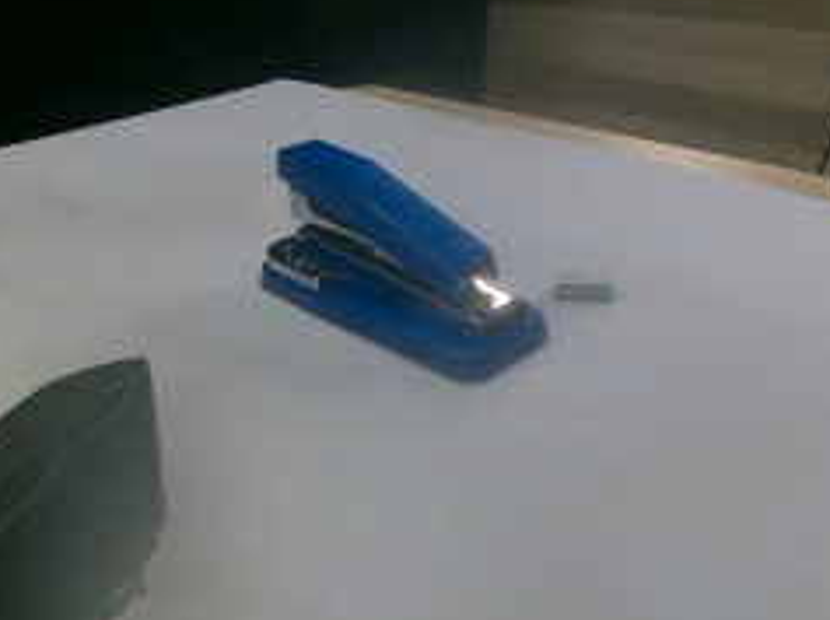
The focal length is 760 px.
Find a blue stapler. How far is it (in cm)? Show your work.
Location: (379, 264)
Edge pixels: (365, 339), (431, 207)
Span in the image = √((431 - 365)² + (339 - 207)²) = 148 px
True span ≈ 5.8 cm
Depth = focal length × true span / span in the image = 760 × 5.8 / 148 = 29.8 cm
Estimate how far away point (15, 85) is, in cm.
76.7
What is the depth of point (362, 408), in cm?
26.5
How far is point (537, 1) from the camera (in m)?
1.593
